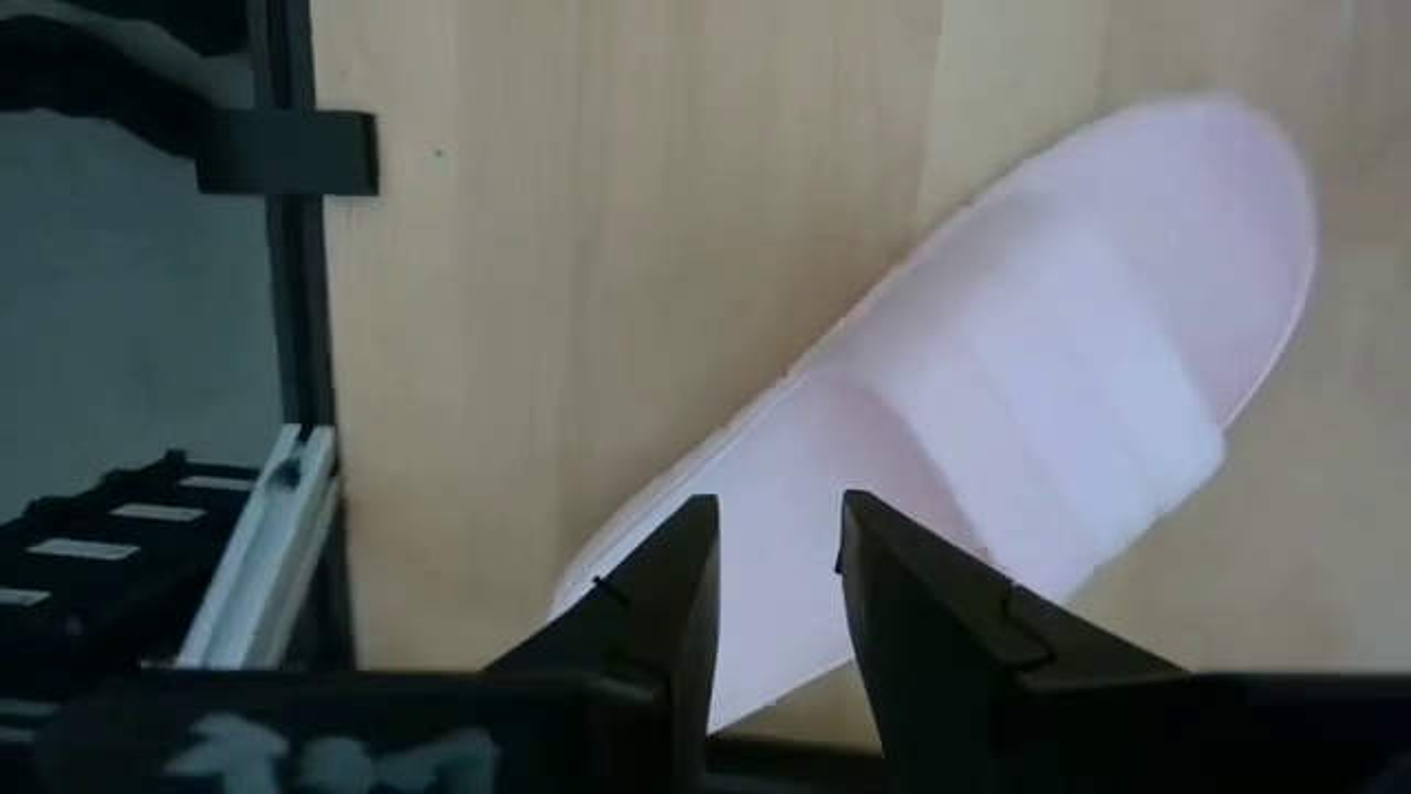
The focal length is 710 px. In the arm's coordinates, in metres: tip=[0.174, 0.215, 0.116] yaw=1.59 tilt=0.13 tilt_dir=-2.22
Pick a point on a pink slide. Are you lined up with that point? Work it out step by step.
Pink slide: at (1017, 395)
Going straight down, the gripper lands at: (782, 350)
Offset right in the picture ≈ 0.055 m
Offset up in the picture ≈ 0.004 m
Picture right, in the arm's axes = (cos(yaw), sin(yaw)) = (cos(1.59), sin(1.59)) = (-0.019, 1.000)
Picture up, in the arm's axes = (-sin(yaw), cos(yaw)) = (-1.000, -0.019)
Move = offset right × picture right + offset up × picture up = 0.055 × (-0.019, 1.000) + 0.004 × (-1.000, -0.019) = (-0.005, 0.055) m
Target = tip + move = (0.174, 0.215) + (-0.005, 0.055) = (0.169, 0.270) m
Length of the move = √((-0.005)² + 0.055²) = 0.055 m
Lined up (within 0.02 m)? 0.055 ≥ 0.02, so no
